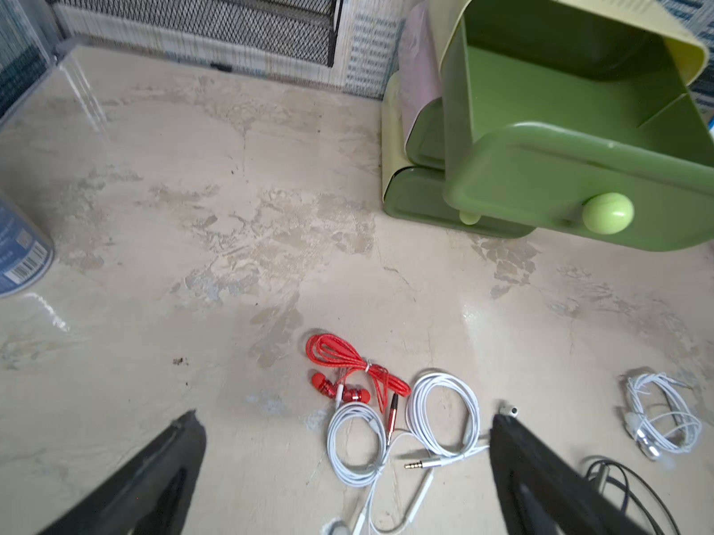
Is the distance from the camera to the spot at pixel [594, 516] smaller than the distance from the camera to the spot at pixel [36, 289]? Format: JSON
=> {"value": true}
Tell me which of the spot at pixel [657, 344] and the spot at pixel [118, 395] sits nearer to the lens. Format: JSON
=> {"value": "spot at pixel [118, 395]"}
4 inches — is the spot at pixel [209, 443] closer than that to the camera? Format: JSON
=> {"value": false}
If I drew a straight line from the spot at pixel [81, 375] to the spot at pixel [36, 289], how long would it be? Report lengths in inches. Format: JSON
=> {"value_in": 3.5}
